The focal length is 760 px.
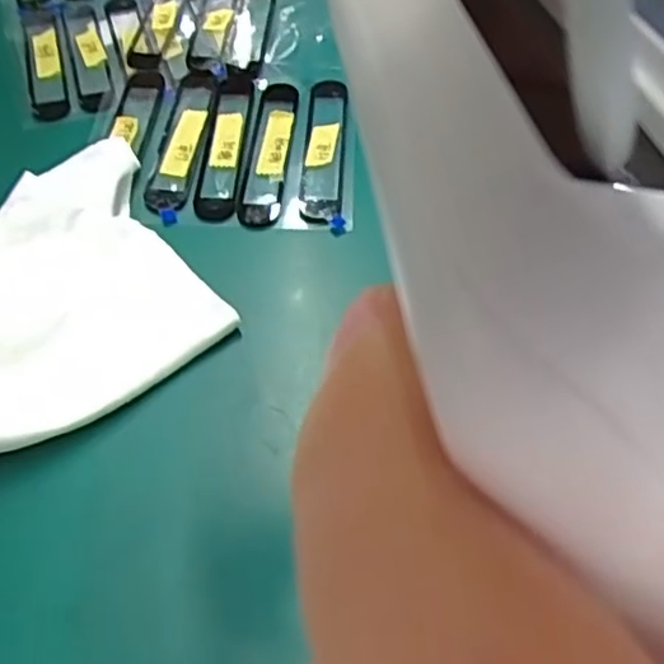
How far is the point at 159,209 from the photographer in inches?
10.78

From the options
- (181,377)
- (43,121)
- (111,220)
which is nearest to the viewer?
(181,377)

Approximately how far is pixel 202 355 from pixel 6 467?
63 millimetres

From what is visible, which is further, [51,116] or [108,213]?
[51,116]

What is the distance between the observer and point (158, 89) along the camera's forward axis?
310 mm

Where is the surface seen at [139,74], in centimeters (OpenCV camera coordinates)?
(-8.0, -10.7, 31.4)

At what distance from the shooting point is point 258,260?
0.262 m

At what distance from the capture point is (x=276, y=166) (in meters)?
0.288

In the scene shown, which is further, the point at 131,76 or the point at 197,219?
the point at 131,76

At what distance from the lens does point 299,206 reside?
0.274 meters

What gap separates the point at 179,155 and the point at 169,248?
4.8cm

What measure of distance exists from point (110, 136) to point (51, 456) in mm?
137

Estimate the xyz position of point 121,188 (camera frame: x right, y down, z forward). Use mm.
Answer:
(-75, -51, 267)

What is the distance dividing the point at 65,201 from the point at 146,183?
0.030m

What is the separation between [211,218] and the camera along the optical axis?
27.4 cm

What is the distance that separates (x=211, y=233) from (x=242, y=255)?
16 mm

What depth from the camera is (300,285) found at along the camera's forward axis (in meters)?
0.254

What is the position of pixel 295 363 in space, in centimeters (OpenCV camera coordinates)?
(-1.1, 1.0, 23.6)

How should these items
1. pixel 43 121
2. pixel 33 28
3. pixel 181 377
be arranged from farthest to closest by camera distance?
pixel 33 28 → pixel 43 121 → pixel 181 377

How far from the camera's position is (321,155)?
0.954 ft

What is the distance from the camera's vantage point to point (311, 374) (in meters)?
0.232

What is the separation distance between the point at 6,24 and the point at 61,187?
12.6cm

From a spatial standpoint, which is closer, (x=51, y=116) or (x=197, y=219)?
(x=197, y=219)
